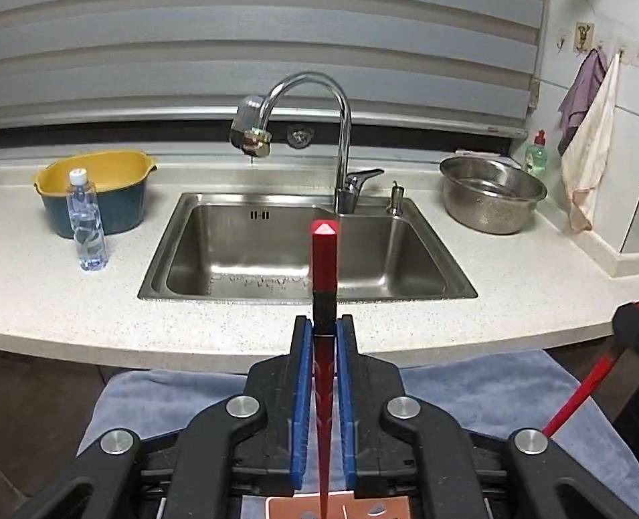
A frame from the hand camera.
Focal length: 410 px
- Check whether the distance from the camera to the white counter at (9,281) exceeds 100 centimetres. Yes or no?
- no
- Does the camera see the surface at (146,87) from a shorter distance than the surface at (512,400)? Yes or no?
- no
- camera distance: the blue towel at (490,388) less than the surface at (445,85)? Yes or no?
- yes
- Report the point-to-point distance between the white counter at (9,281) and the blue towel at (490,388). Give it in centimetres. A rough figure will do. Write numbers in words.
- eighty-three centimetres
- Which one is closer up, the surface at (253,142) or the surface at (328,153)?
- the surface at (253,142)
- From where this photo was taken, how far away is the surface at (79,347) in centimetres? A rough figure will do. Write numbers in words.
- fifty-one centimetres
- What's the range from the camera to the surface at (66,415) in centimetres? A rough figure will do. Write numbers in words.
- sixty-one centimetres
